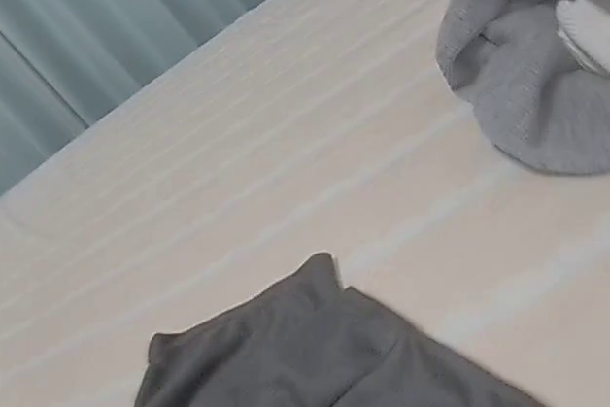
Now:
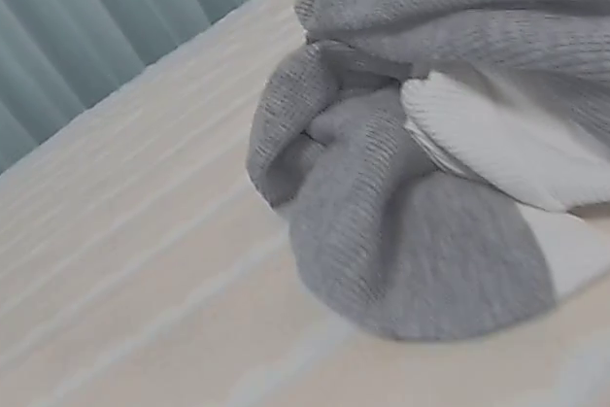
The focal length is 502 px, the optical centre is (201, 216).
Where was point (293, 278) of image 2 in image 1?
[473, 138]
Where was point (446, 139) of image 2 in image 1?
[586, 45]
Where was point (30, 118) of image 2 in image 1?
[190, 19]
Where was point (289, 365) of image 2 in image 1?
[473, 191]
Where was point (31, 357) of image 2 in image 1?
[257, 202]
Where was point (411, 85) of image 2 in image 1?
[563, 4]
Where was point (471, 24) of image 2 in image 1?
out of view
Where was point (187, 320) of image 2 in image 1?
[393, 167]
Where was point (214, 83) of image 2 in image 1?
out of view
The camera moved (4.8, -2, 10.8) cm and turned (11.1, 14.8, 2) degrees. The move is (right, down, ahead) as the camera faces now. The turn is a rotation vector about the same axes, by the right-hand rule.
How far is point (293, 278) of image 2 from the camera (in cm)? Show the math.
Match in image 1: (473, 138)
Lens distortion: too large to triangulate
Estimated depth ≈ 22.4 cm
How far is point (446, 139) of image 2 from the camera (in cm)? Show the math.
Match in image 1: (586, 45)
Lens distortion: too large to triangulate
Estimated depth ≈ 18.0 cm
